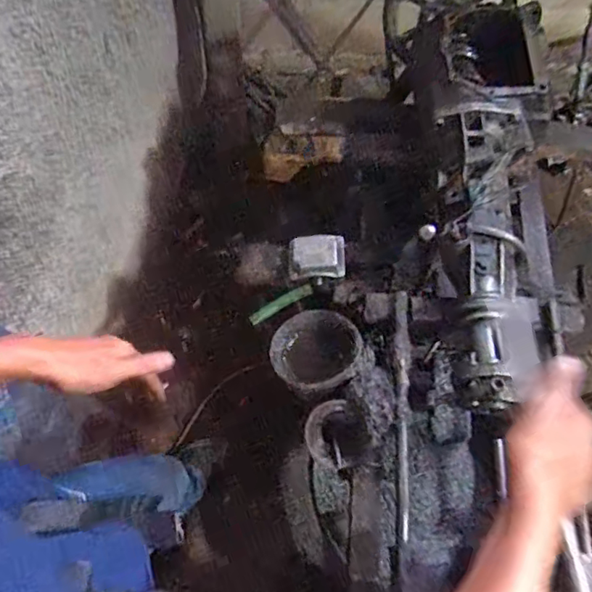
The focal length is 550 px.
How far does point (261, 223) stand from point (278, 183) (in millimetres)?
138

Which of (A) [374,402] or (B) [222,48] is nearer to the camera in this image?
(A) [374,402]

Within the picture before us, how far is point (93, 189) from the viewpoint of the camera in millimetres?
1197

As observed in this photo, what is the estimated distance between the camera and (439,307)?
729 mm

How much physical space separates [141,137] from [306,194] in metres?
0.526

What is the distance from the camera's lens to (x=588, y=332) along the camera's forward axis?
61.00 inches

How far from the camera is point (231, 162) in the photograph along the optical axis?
1658 millimetres

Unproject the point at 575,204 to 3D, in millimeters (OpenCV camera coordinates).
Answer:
(864, -284, 1687)

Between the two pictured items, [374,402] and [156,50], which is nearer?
[374,402]

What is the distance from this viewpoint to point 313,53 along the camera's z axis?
6.204 ft

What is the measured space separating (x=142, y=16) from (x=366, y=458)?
1.191 meters

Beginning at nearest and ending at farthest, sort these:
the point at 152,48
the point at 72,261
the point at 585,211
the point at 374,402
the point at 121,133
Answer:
1. the point at 374,402
2. the point at 72,261
3. the point at 121,133
4. the point at 152,48
5. the point at 585,211

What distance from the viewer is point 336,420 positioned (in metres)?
0.720

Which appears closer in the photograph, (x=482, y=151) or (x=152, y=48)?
(x=482, y=151)

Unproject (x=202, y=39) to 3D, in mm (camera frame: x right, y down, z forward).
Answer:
(-310, -845, 1799)

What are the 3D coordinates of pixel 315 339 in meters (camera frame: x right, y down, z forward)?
(0.027, 0.061, 0.775)

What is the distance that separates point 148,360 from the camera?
0.527m

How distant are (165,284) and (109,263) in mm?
193

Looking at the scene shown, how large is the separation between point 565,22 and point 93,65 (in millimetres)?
1377

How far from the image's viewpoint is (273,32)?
179.5cm

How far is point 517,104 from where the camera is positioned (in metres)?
0.794

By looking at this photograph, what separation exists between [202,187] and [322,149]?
1.264 ft

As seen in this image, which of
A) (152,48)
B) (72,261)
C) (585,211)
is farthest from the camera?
(585,211)
